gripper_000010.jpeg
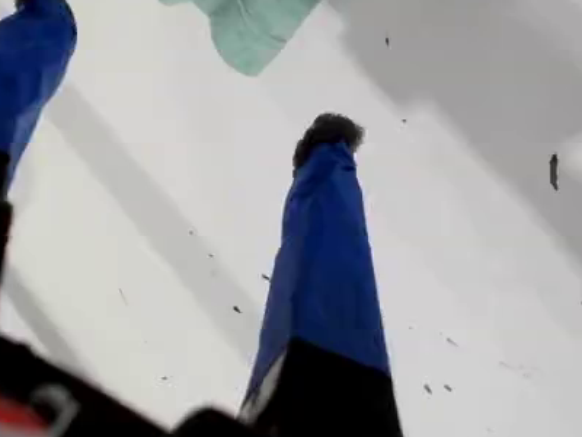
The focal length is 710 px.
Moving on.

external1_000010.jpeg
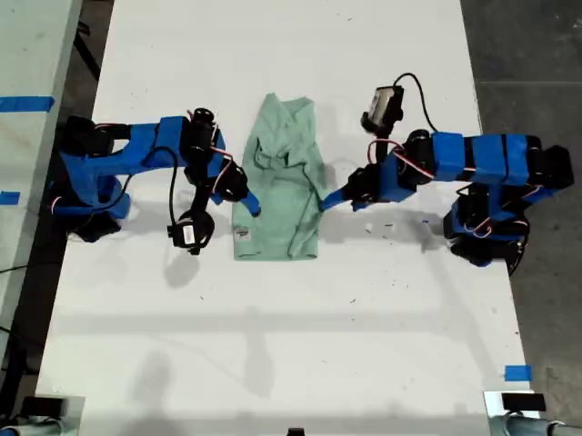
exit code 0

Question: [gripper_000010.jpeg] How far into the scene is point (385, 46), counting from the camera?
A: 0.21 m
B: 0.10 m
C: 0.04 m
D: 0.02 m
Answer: A

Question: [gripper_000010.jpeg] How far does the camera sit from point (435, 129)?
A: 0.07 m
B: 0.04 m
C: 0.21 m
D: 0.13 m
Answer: C

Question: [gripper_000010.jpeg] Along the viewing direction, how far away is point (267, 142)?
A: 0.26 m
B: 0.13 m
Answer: A

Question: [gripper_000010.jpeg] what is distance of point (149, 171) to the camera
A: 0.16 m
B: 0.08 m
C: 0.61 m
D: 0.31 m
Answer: D

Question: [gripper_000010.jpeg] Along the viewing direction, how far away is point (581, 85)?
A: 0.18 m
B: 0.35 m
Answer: A

